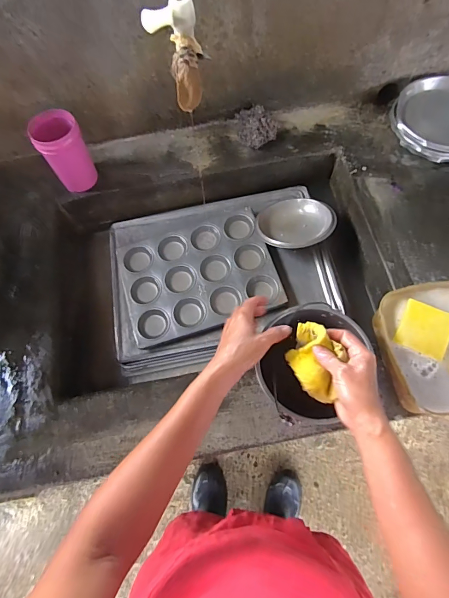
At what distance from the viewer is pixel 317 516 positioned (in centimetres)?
113.4

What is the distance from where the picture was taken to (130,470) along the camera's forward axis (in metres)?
0.362

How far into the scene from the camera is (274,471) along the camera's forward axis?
1177 mm

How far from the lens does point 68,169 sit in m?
0.709

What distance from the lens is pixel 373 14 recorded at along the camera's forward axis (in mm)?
662

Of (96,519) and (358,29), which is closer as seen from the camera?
(96,519)

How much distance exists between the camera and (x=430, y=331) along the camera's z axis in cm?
57.0

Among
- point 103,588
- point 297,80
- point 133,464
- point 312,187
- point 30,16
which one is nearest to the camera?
point 103,588

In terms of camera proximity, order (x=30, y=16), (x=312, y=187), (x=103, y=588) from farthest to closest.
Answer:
1. (x=312, y=187)
2. (x=30, y=16)
3. (x=103, y=588)

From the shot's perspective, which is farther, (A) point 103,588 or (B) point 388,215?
(B) point 388,215

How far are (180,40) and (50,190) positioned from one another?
462 millimetres

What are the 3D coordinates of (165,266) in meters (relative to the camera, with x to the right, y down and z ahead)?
(-0.127, -0.071, 0.778)

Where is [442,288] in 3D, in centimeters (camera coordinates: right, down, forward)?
(35.9, -1.7, 59.5)

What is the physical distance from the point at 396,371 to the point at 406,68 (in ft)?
2.135

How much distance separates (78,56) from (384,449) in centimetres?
77.0

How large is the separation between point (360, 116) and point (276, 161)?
0.738 feet

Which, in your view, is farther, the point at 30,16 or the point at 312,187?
the point at 312,187

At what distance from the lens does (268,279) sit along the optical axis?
0.734m

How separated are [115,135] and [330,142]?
0.474 metres

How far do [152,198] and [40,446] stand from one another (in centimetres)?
54.6

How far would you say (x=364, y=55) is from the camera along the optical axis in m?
0.731

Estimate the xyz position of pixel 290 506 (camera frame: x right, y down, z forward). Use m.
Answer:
(0.201, 0.629, 1.100)

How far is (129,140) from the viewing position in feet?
2.685
